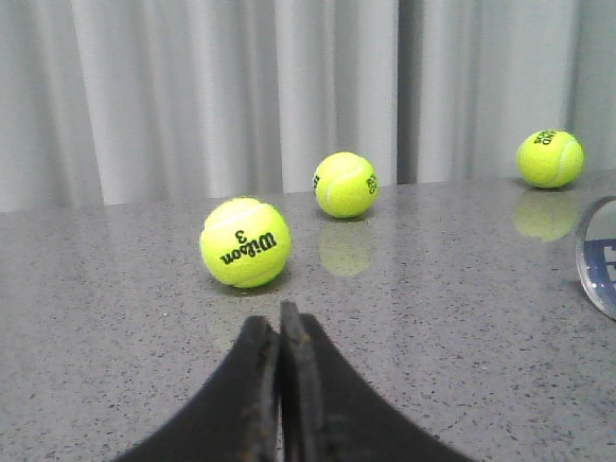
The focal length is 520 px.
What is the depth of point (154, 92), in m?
0.657
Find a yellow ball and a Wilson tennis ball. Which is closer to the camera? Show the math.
Yellow ball: pixel (245, 241), depth ≈ 36.8 cm
Wilson tennis ball: pixel (550, 156), depth ≈ 57.3 cm
Compare the depths: 36.8 < 57.3
Closer: yellow ball
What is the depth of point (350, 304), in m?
0.363
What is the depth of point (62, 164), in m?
0.684
